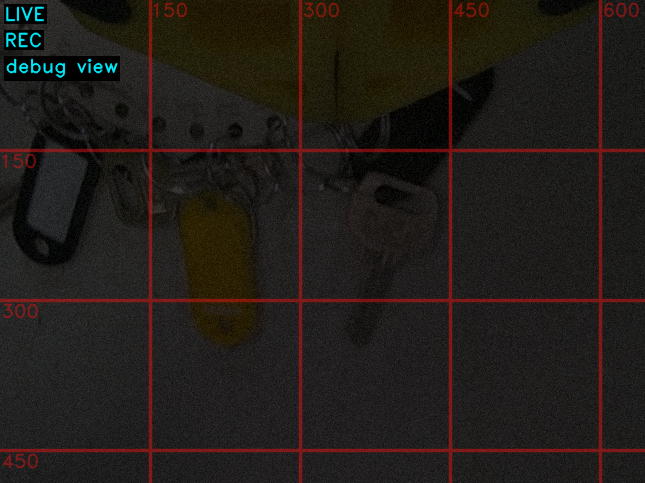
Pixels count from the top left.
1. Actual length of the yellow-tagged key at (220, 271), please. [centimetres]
Around 4.8 centimeters
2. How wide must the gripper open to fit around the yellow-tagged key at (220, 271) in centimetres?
Around 2.3 centimeters
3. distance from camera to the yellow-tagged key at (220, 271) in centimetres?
Around 20.1 centimeters
